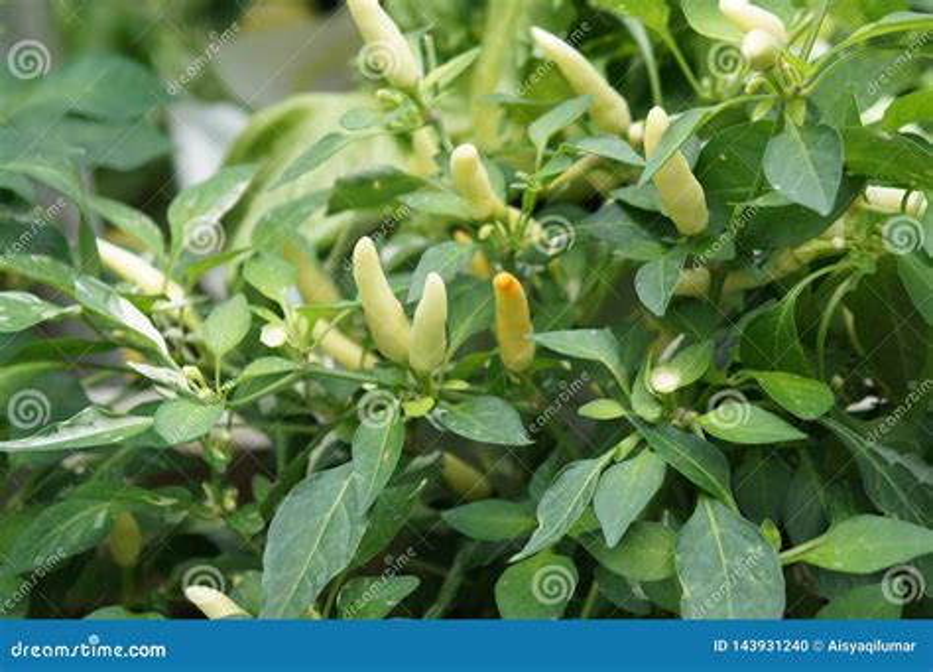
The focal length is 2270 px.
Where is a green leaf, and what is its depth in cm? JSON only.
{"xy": [310, 542], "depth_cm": 58.8}
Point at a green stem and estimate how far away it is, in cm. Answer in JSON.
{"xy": [829, 322], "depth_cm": 64.6}
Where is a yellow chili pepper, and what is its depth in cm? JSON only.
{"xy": [676, 182], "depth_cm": 60.9}
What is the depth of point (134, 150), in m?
0.827
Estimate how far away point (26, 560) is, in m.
0.643
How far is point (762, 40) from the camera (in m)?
0.589
